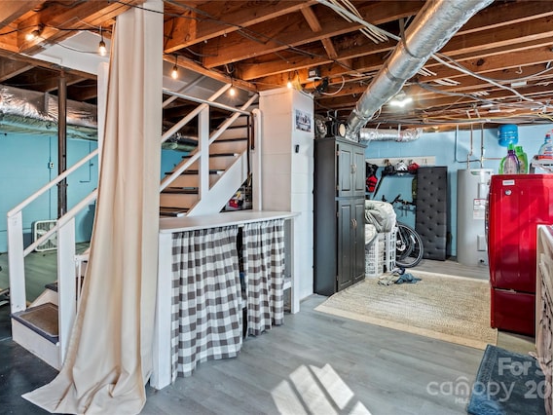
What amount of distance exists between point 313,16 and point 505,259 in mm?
2678

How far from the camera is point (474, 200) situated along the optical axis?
5832 mm

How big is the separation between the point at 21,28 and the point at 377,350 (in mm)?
3781

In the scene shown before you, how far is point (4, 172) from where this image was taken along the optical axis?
21.6 feet

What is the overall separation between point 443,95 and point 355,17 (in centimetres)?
302

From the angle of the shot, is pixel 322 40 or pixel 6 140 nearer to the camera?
pixel 322 40

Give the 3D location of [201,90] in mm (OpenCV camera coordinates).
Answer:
(-868, -1354, 4080)

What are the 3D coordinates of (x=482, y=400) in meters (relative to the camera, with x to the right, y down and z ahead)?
(1.27, 1.19, 2.13)

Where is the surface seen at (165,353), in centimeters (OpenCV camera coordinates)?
(-73, 97, 236)

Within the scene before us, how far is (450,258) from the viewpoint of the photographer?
6.32m

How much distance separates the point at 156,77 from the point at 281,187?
6.35ft

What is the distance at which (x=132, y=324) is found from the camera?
2175 millimetres

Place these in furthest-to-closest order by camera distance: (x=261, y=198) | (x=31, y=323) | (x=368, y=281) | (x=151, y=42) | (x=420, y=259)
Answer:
(x=420, y=259) > (x=368, y=281) > (x=261, y=198) > (x=31, y=323) > (x=151, y=42)

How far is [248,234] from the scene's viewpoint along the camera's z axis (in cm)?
306

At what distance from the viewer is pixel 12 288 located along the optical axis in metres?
2.97

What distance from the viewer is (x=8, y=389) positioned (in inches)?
91.1

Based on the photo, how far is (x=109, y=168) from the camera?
7.55 feet

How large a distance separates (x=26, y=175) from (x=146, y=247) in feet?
20.2

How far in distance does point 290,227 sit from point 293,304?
2.65 feet

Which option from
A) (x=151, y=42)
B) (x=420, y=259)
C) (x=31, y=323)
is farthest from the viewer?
(x=420, y=259)

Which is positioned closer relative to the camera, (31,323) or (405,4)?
(405,4)

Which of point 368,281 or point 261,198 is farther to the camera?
point 368,281

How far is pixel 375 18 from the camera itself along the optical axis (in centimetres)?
242
